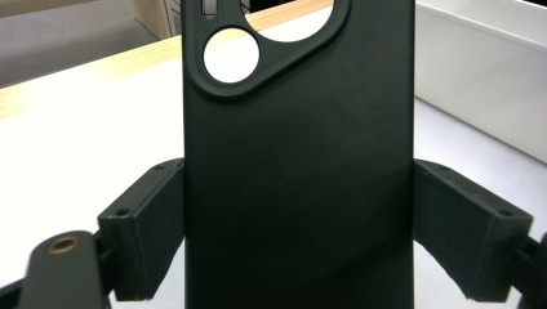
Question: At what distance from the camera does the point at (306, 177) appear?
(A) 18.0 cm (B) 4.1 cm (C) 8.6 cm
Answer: C

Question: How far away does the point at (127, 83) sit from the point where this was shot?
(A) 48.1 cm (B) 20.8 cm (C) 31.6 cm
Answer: C

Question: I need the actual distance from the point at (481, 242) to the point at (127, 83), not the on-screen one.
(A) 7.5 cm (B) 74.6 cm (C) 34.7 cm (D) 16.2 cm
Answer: C

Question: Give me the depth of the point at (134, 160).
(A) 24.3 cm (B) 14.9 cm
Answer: A

